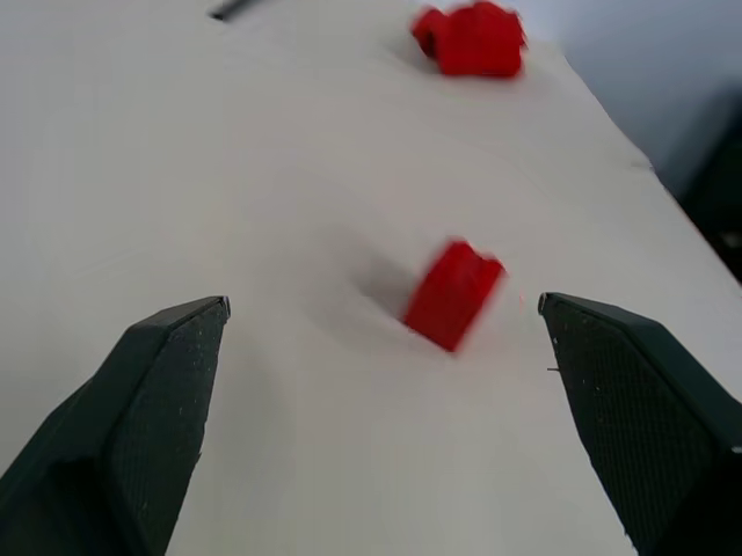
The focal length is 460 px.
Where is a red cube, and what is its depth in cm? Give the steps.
Pixel: (444, 307)
Opposite edges: (425, 336), (478, 254)
Size in the image = √((478 - 425)² + (336 - 254)²) = 98 px
Physical size ≈ 4.3 cm
Distance = focal length × physical size / size in the image = 460 × 4.3 / 98 = 20.2 cm
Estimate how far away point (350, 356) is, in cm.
18.7
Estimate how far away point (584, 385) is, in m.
0.084
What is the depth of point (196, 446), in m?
0.081
